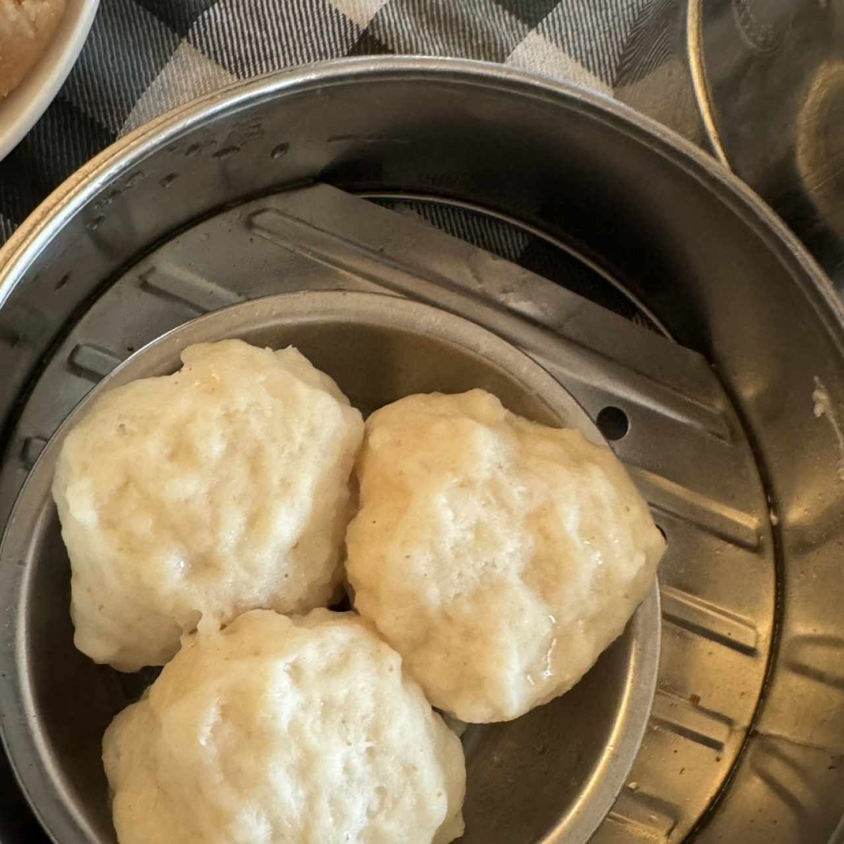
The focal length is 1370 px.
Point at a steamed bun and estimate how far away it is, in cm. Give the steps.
Position in the image: (496, 552)
Opposite edges: (401, 400), (576, 681)
Size in pixels = √((576 − 401)² + (681 − 400)²) = 331 px
Real size ≈ 5.6 cm
Depth = focal length × real size ÷ size in pixels = 1370 × 5.6 ÷ 331 = 23.2 cm
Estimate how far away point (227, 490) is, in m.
0.23
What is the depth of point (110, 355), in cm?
27.1
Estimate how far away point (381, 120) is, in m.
0.27
